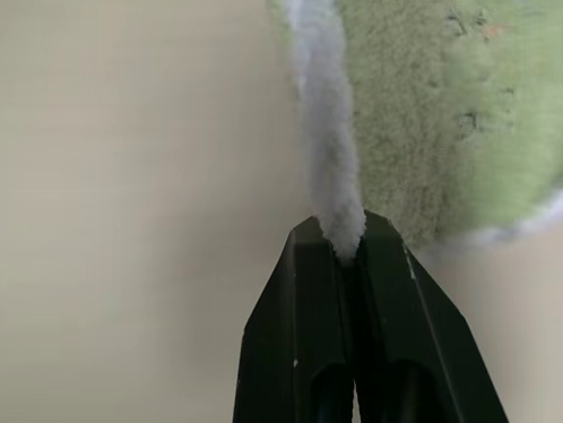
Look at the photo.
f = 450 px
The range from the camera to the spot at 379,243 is 7.4 cm.
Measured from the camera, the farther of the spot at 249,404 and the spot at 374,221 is the spot at 374,221.
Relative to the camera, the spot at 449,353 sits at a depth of 6.1 cm.
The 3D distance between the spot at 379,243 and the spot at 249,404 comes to 3.2 cm.
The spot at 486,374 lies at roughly 6.0 cm from the camera.
